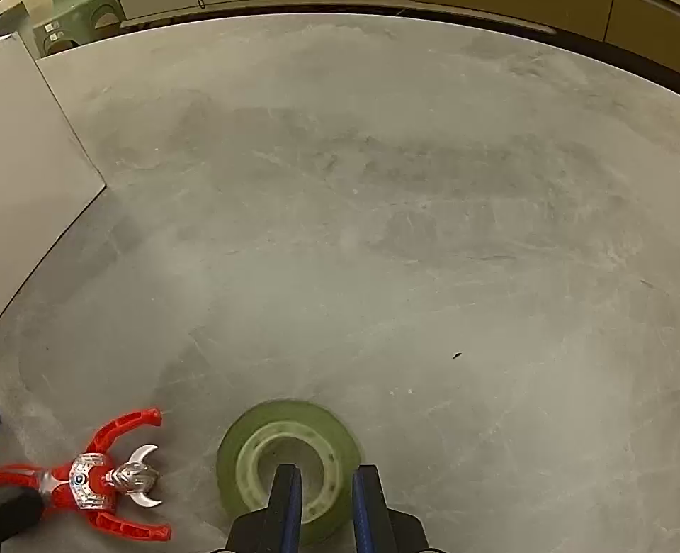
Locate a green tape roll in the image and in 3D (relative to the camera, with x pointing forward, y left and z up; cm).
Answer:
(240, 452), at (13.2, 3.3, -5.7)

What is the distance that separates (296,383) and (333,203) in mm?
92

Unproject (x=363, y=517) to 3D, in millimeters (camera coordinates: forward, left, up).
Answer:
(85, -5, -52)

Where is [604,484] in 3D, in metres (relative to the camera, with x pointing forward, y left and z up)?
(0.123, -0.097, -0.069)

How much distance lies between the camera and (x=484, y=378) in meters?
0.15

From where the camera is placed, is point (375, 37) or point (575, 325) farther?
point (375, 37)

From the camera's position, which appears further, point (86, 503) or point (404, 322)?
point (404, 322)

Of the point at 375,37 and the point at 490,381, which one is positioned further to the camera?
the point at 375,37

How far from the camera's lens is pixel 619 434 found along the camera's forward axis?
0.13 m

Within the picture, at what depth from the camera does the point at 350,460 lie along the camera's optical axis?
0.13 metres

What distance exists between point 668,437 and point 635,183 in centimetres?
15.1

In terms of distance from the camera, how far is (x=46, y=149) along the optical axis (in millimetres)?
192

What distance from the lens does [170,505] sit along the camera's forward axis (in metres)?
0.13

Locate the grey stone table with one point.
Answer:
(467, 239)

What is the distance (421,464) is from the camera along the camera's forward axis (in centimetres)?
13.5

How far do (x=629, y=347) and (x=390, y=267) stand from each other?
109mm

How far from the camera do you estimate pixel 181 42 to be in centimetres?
37.6

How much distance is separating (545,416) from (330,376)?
8.2 cm

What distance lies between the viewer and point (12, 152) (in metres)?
0.17
